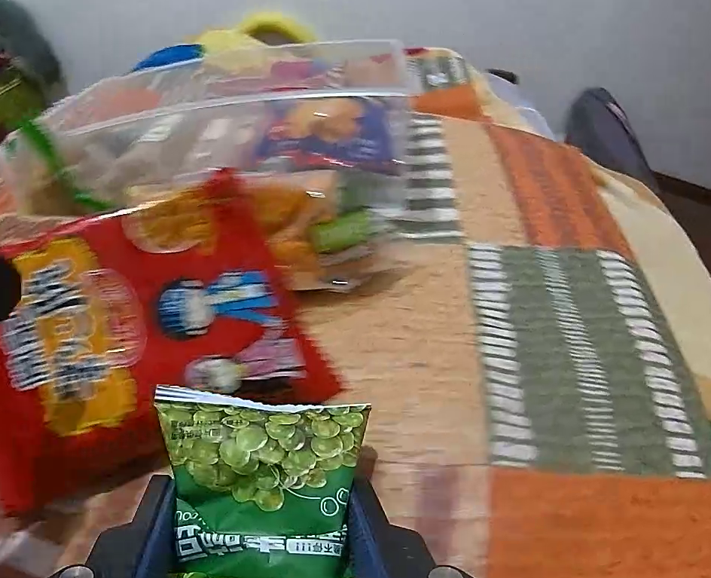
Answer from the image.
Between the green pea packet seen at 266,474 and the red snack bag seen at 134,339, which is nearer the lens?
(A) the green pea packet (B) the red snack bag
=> A
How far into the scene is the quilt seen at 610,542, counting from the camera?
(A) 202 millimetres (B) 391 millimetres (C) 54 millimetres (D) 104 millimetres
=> D
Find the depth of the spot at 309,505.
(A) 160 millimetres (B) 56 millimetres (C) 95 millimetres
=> C
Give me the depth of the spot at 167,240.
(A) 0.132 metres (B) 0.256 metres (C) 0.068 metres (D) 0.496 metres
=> A
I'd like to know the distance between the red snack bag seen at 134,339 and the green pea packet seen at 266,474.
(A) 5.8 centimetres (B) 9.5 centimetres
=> A
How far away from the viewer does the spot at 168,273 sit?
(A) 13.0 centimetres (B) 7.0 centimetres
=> A
